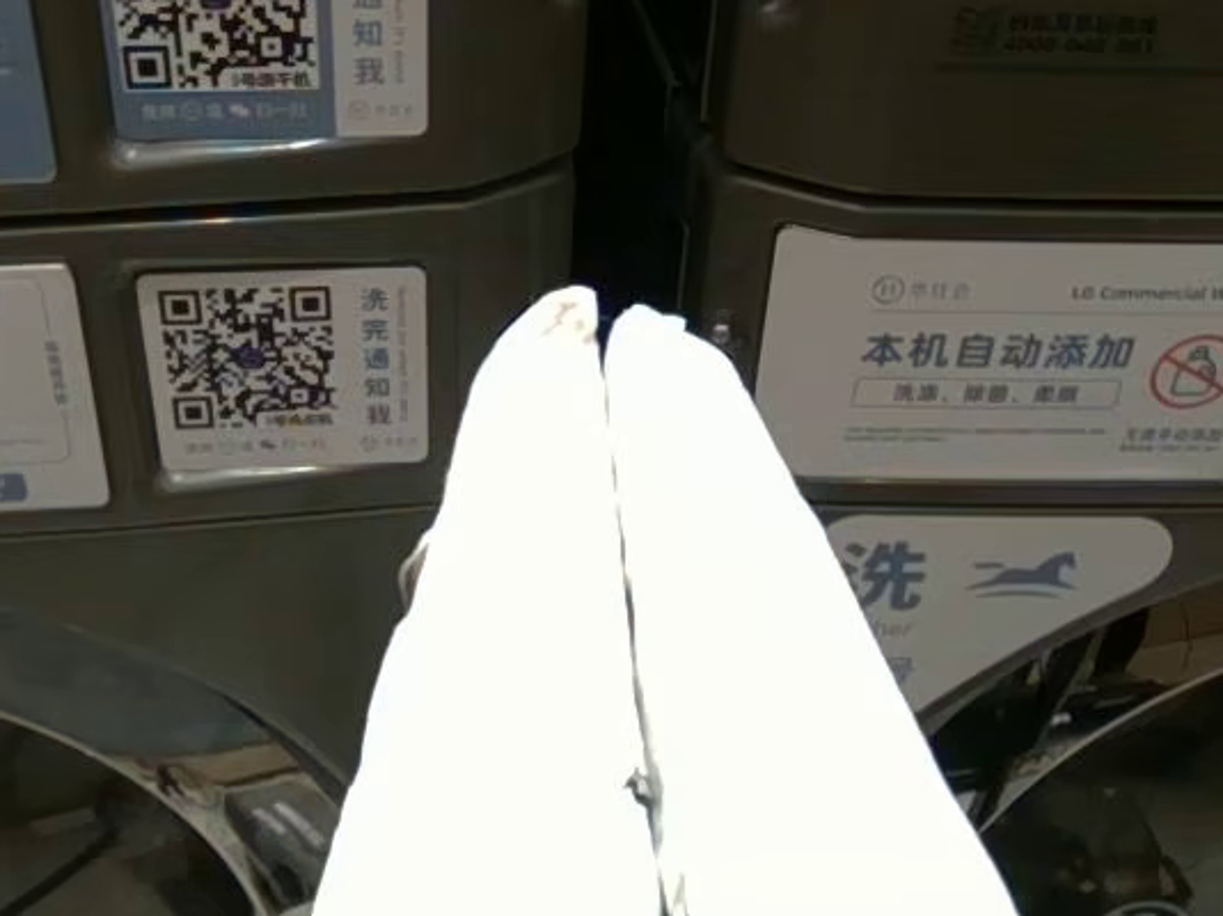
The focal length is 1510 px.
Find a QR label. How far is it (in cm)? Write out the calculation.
Pixel: (285, 349)
Edges: (149, 374), (424, 366)
Apparent span = √((424 - 149)² + (374 - 366)²) = 275 px
Physical span ≈ 10.0 cm
Distance from the camera = focal length · physical span / apparent span = 1510 · 10.0 / 275 = 54.9 cm
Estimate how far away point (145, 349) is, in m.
0.54
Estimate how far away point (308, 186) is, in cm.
50.5
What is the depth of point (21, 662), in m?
0.63
